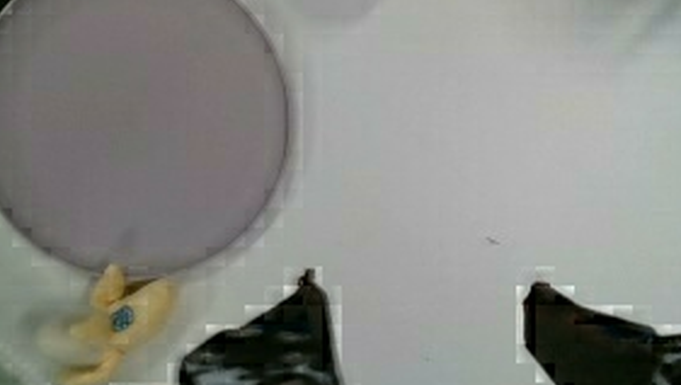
1. What depth would a depth sensor at the camera report for the surface at column 541, row 39? Report lengths in centimeters. Leave out the unit.
59
2. At what distance from the camera does the yellow banana toy at column 105, row 323 appear? Report lengths in centimeters. Leave out the unit.
53
3. If I'm looking through this camera, how far away is the surface at column 13, row 105? Report lengths in centimeters. Leave out the unit.
53
4. Give me the depth of the surface at column 3, row 257. Report lengths in centimeters. Leave out the unit.
54
5. For this image, determine the depth of the surface at column 548, row 127. Report lengths in centimeters. Leave out the unit.
59
6. Give me the direct distance from the yellow banana toy at column 105, row 323 to the surface at column 541, row 39. Report lengths in centimeters. Leave out the unit.
39
